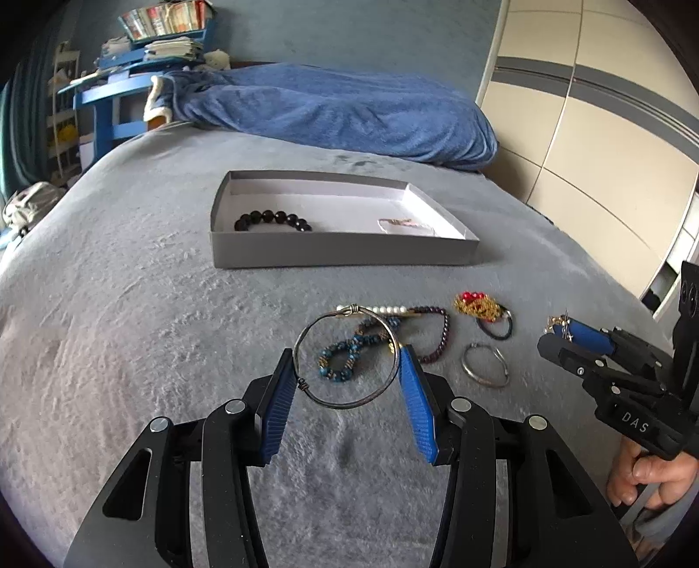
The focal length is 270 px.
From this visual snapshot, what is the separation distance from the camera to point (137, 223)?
0.24m

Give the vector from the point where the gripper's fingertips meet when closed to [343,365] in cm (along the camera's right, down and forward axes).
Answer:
(-0.4, 1.5, 4.0)

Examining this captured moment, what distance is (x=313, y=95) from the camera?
2.587 feet

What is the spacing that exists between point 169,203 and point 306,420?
1.071 feet

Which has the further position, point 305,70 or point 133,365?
point 305,70

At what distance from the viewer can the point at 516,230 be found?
516 mm

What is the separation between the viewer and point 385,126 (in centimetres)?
85.9

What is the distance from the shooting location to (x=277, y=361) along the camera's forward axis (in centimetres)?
16.1

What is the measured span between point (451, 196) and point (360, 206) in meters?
0.32

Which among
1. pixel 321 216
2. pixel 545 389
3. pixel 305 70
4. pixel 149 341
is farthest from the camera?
pixel 305 70

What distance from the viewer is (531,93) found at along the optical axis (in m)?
1.06

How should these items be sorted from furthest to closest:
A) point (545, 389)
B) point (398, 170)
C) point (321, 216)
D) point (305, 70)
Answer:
point (305, 70) → point (398, 170) → point (321, 216) → point (545, 389)

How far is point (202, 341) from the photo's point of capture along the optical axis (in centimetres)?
15.7

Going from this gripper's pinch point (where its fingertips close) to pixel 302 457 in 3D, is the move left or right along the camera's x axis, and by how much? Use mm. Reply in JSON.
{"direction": "left", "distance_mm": 24}

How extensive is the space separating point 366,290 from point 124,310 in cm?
20.6

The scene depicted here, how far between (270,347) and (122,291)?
0.14 metres

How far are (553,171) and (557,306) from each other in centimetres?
132.3

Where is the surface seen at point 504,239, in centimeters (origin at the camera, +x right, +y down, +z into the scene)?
(29.1, -9.3, 44.1)

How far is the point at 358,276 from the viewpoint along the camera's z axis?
0.25 meters

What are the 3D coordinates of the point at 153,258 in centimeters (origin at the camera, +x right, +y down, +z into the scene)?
(-18.5, -2.8, 20.4)

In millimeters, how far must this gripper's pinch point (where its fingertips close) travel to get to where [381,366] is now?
53

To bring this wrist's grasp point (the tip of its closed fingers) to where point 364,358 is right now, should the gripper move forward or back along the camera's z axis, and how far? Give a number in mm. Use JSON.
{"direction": "forward", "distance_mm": 48}

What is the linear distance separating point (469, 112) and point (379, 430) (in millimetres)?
1179

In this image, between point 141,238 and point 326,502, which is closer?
point 326,502

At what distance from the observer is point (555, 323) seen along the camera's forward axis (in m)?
0.16

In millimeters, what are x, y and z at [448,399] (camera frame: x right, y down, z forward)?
(33, 37, 80)
